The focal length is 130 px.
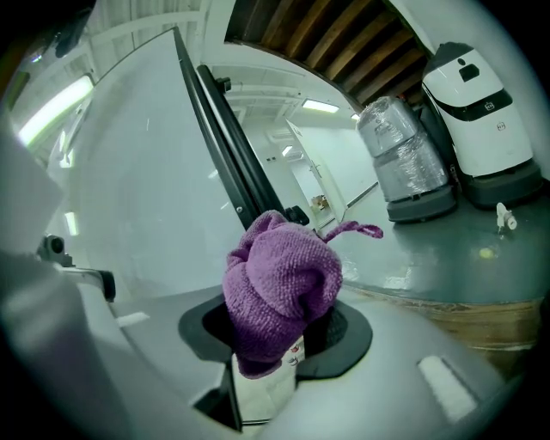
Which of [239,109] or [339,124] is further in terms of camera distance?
[339,124]

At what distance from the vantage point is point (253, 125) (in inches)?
82.55

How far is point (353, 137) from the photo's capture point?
3.491 metres

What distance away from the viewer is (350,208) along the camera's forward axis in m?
2.554

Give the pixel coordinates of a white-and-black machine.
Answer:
(477,86)

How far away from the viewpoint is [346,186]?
2.944 metres

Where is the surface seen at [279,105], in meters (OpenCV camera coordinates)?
(0.081, -2.047, 1.928)

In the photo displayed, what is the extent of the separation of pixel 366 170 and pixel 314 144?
6.925 feet

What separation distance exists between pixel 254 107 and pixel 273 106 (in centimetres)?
38.1

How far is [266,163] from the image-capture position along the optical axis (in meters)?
2.130

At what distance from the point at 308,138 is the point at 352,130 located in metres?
2.445

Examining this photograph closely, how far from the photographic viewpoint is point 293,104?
1991 millimetres

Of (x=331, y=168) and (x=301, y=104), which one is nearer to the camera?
(x=301, y=104)

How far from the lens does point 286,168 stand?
229.9cm

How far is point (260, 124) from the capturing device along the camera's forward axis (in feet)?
7.160

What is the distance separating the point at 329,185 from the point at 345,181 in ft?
3.425

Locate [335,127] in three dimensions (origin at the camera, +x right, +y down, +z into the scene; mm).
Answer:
(1772, -2657, 3174)

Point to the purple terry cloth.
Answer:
[279, 288]

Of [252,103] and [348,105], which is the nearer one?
[252,103]
